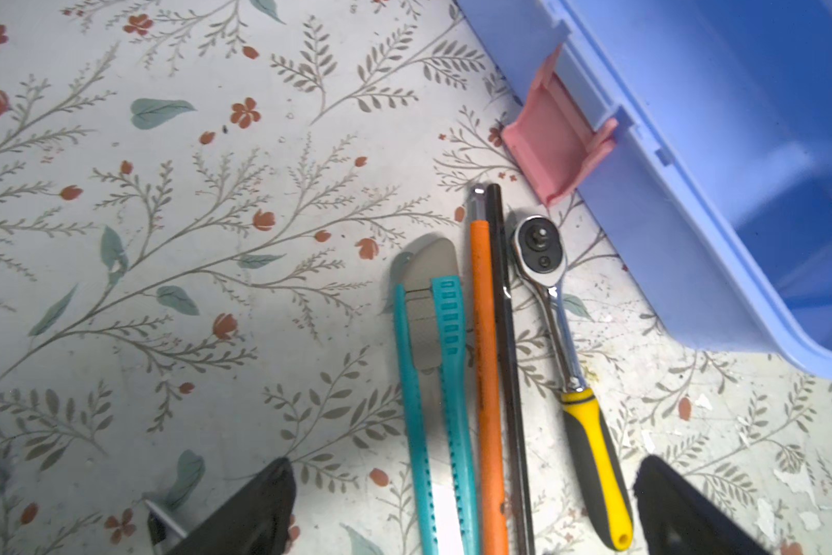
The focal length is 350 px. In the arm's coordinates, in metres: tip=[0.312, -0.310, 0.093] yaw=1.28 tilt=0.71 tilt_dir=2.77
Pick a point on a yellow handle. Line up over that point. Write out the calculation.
Yellow handle: pixel (594, 467)
Spot straight below the gripper: (451, 434)
Offset right in the image ≈ 0.065 m
Offset up in the image ≈ -0.014 m
Image right, in the arm's axes = (cos(yaw), sin(yaw)) = (cos(1.28), sin(1.28)) = (0.287, 0.958)
Image up, in the arm's axes = (-sin(yaw), cos(yaw)) = (-0.958, 0.287)
Move = offset right × image right + offset up × image up = 0.065 × (0.287, 0.958) + (-0.014) × (-0.958, 0.287) = (0.032, 0.058) m
New position = tip + move = (0.312, -0.310) + (0.032, 0.058) = (0.344, -0.252) m
Distance to move = √(0.032² + 0.058²) = 0.066 m
Lined up before moving (within 0.02 m)? 0.066 ≥ 0.02, so no
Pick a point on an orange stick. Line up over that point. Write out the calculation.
Orange stick: pixel (487, 397)
Spot straight below the gripper: (451, 434)
Offset right in the image ≈ 0.016 m
Offset up in the image ≈ 0.015 m
Image right, in the arm's axes = (cos(yaw), sin(yaw)) = (cos(1.28), sin(1.28)) = (0.287, 0.958)
Image up, in the arm's axes = (-sin(yaw), cos(yaw)) = (-0.958, 0.287)
Move = offset right × image right + offset up × image up = 0.016 × (0.287, 0.958) + 0.015 × (-0.958, 0.287) = (-0.010, 0.020) m
New position = tip + move = (0.312, -0.310) + (-0.010, 0.020) = (0.302, -0.290) m
Distance to move = √((-0.010)² + 0.020²) = 0.022 m
Lined up before moving (within 0.02 m)? 0.022 ≥ 0.02, so no
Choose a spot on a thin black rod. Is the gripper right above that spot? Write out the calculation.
Thin black rod: pixel (507, 344)
Spot straight below the gripper: (451, 434)
Offset right in the image ≈ 0.028 m
Offset up in the image ≈ 0.039 m
Image right, in the arm's axes = (cos(yaw), sin(yaw)) = (cos(1.28), sin(1.28)) = (0.287, 0.958)
Image up, in the arm's axes = (-sin(yaw), cos(yaw)) = (-0.958, 0.287)
Move = offset right × image right + offset up × image up = 0.028 × (0.287, 0.958) + 0.039 × (-0.958, 0.287) = (-0.029, 0.038) m
New position = tip + move = (0.312, -0.310) + (-0.029, 0.038) = (0.283, -0.272) m
Distance to move = √((-0.029)² + 0.038²) = 0.048 m
Lined up (within 0.02 m)? 0.048 ≥ 0.02, so no
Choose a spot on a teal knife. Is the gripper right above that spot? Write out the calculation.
Teal knife: pixel (432, 397)
Spot straight below the gripper: (451, 434)
Offset right in the image ≈ -0.009 m
Offset up in the image ≈ 0.015 m
Image right, in the arm's axes = (cos(yaw), sin(yaw)) = (cos(1.28), sin(1.28)) = (0.287, 0.958)
Image up, in the arm's axes = (-sin(yaw), cos(yaw)) = (-0.958, 0.287)
Move = offset right × image right + offset up × image up = -0.009 × (0.287, 0.958) + 0.015 × (-0.958, 0.287) = (-0.017, -0.004) m
New position = tip + move = (0.312, -0.310) + (-0.017, -0.004) = (0.295, -0.314) m
Distance to move = √((-0.017)² + (-0.004)²) = 0.017 m
Lined up (within 0.02 m)? 0.017 < 0.02, so yes
